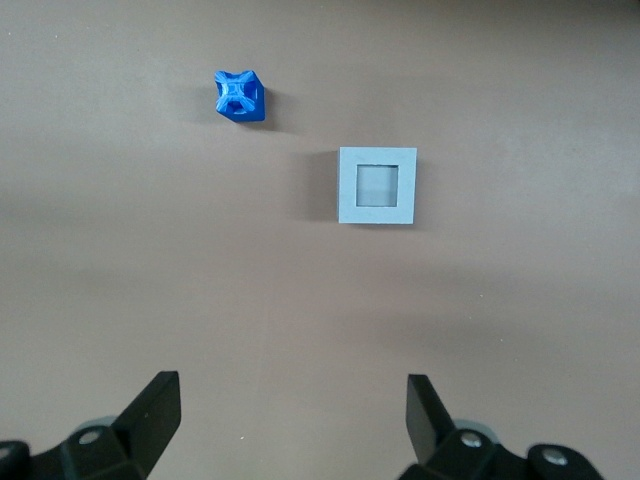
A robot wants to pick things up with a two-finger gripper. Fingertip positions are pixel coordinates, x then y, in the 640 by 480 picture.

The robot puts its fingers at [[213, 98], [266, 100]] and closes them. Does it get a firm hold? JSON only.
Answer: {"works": true}

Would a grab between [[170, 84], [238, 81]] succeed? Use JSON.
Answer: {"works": false, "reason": "finger_hits_object"}

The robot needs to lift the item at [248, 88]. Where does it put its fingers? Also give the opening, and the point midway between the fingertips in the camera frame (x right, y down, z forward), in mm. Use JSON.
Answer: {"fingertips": [[213, 95], [267, 94]], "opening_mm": 64, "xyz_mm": [-99, -171, 452]}

